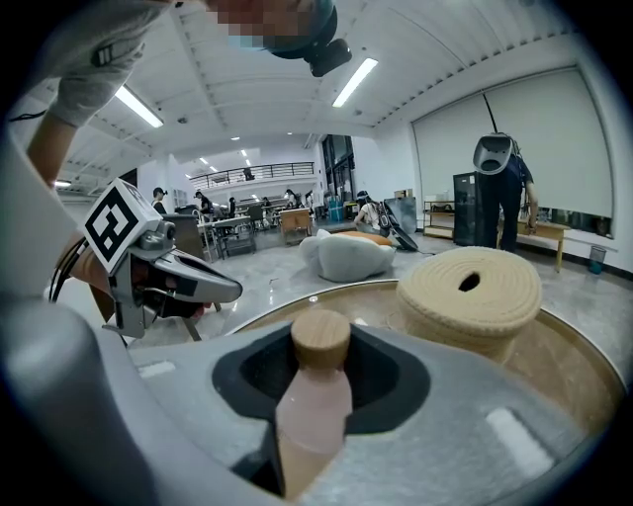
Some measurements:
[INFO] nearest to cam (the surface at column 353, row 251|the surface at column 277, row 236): the surface at column 353, row 251
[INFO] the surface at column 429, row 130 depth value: 2.22 meters
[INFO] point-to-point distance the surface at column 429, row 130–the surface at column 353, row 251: 3.44 meters
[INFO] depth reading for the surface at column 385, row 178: 3.64 meters
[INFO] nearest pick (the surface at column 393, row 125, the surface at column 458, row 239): the surface at column 458, row 239
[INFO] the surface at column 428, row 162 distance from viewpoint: 2.53 meters
